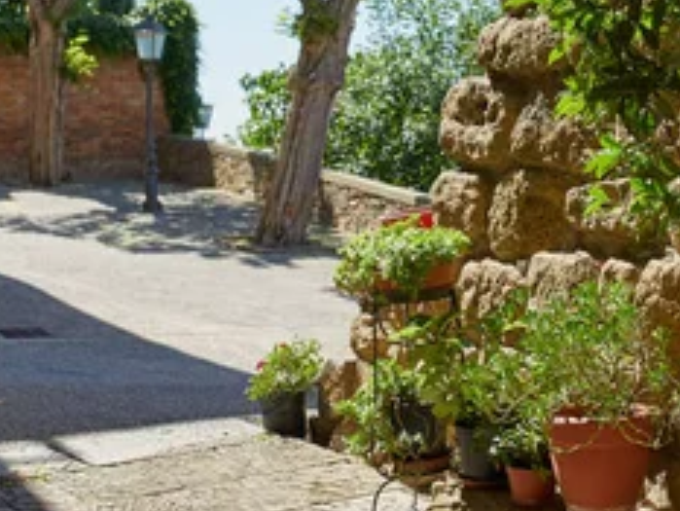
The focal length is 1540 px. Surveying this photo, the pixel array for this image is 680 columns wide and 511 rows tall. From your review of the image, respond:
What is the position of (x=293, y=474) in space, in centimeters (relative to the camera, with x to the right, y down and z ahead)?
(-15, 70, 503)

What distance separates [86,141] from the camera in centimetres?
2317

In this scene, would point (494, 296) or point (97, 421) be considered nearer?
point (494, 296)

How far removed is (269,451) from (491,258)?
1.22 metres

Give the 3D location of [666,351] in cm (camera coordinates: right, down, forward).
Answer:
(79, 23, 370)

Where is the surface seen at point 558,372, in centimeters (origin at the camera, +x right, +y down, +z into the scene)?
(53, 28, 371)

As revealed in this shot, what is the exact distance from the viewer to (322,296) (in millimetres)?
13805

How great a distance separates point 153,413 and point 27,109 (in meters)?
16.9

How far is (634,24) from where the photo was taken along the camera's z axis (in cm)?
269

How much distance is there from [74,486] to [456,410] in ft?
4.82

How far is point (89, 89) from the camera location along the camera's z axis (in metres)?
23.0

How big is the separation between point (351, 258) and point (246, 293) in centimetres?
916

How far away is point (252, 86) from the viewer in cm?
2067

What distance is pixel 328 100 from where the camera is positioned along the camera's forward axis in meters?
16.6

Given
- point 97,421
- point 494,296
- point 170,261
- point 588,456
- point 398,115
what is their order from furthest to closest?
point 398,115 → point 170,261 → point 97,421 → point 494,296 → point 588,456

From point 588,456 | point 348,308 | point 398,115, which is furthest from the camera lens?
point 398,115

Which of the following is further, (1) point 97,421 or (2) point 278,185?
(2) point 278,185

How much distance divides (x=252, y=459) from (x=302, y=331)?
21.1ft

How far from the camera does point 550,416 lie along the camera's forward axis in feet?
12.2

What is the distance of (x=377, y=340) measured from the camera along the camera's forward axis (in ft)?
16.3

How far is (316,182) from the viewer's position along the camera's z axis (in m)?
17.0

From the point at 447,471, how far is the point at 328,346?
231 inches
